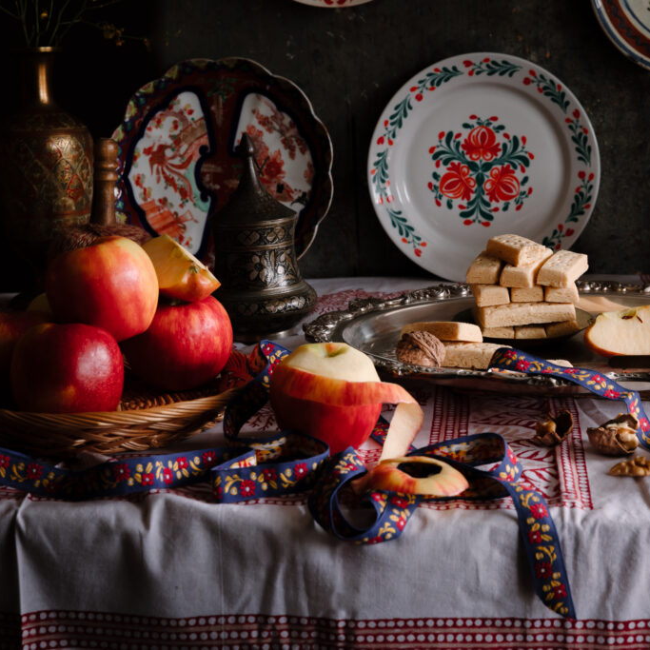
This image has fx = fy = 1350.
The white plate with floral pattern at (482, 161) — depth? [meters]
1.4 metres.
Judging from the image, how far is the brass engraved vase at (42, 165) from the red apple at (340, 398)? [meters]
0.5 metres.
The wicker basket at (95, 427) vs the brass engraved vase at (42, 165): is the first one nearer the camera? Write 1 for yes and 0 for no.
1
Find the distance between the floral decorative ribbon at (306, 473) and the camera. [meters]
0.8 metres.
